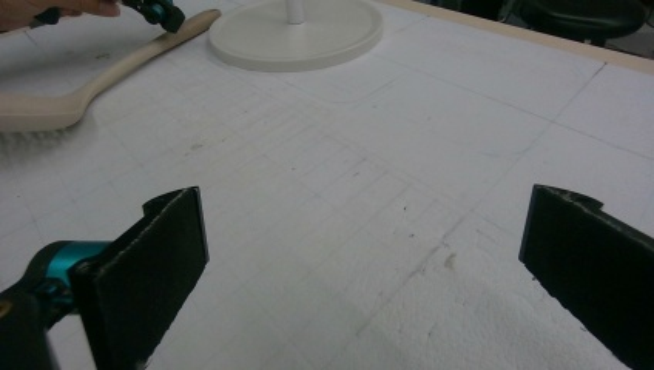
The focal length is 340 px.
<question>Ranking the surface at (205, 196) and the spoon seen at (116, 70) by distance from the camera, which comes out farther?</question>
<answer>The spoon seen at (116, 70) is further.</answer>
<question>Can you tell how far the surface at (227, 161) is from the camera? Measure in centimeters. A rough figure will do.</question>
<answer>Roughly 25 centimeters.</answer>
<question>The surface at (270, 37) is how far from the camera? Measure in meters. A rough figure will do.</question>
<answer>The depth is 0.37 meters.</answer>
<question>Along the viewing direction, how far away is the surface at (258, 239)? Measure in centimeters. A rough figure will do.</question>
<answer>The depth is 19 centimeters.</answer>
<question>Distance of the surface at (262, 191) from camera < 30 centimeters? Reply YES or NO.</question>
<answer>YES</answer>
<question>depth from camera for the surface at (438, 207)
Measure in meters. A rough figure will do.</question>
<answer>Approximately 0.20 meters.</answer>
